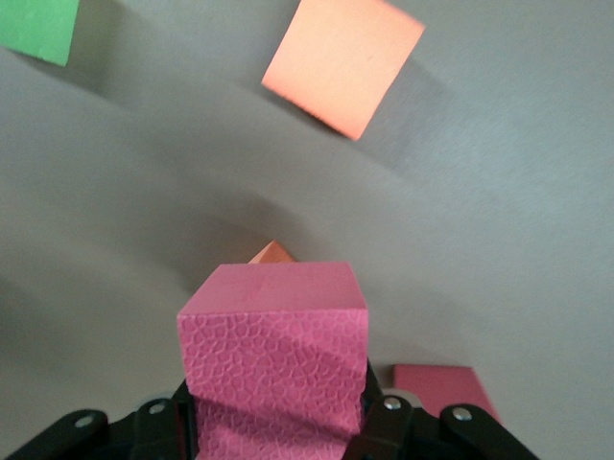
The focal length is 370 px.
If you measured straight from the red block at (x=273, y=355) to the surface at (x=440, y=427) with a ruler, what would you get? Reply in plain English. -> Straight-line distance, the red block at (x=273, y=355) to the surface at (x=440, y=427): 0.053 m.
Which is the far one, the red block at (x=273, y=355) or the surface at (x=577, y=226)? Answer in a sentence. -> Of the red block at (x=273, y=355) and the surface at (x=577, y=226), the more remote from the camera is the surface at (x=577, y=226).
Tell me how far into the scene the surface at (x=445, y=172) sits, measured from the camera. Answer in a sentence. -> Relative to the camera, the surface at (x=445, y=172) sits at a depth of 0.248 m.
